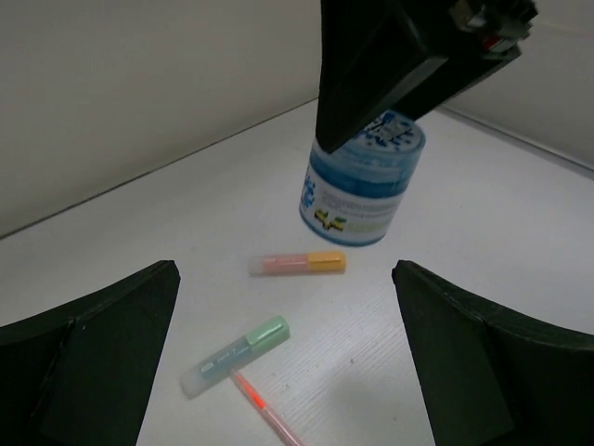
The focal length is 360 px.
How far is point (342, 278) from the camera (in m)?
0.43
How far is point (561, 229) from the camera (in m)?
0.45
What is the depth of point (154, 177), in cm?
60.9
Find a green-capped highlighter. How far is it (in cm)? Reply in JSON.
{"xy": [237, 355], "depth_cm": 36.7}
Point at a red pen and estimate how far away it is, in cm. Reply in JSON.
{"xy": [264, 409], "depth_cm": 33.2}
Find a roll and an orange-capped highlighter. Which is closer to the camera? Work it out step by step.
Roll: pixel (362, 190), depth ≈ 19.8 cm
Orange-capped highlighter: pixel (297, 263), depth ≈ 44.2 cm
Compare the depths: 19.8 < 44.2
Closer: roll
